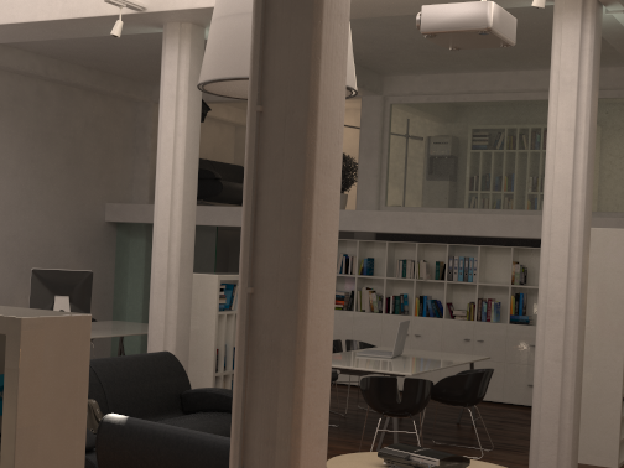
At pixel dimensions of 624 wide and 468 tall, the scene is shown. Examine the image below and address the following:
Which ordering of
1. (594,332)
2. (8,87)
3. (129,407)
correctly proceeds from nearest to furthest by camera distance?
(129,407) → (594,332) → (8,87)

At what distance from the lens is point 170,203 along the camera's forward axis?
13.4m

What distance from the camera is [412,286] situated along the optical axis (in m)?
18.7

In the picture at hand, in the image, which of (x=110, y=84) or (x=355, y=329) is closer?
(x=355, y=329)

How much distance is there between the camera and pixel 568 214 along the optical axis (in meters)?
11.4

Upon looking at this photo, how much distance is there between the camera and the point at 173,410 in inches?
440

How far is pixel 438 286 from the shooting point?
18.5 meters

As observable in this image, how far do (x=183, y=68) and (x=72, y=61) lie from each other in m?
5.88

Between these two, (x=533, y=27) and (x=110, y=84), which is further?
(x=110, y=84)

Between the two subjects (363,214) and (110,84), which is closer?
(363,214)

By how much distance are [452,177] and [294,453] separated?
1355 centimetres

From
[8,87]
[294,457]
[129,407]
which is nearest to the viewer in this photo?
[294,457]

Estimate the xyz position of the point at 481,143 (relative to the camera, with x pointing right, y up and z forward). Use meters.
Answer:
(2.76, 1.50, 18.61)

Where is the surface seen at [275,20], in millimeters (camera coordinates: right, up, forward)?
(-193, 1109, 5746)

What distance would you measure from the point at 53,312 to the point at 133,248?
15504 millimetres

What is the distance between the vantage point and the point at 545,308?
1150 cm

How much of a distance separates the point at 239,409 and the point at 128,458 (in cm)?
150

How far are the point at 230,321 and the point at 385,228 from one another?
4394mm

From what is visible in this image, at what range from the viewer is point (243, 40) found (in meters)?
8.98

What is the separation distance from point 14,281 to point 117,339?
3133mm

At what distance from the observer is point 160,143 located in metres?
13.6

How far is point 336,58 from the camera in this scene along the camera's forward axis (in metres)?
5.84

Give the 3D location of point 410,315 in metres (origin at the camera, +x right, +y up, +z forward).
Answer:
(1.63, -1.36, 18.61)
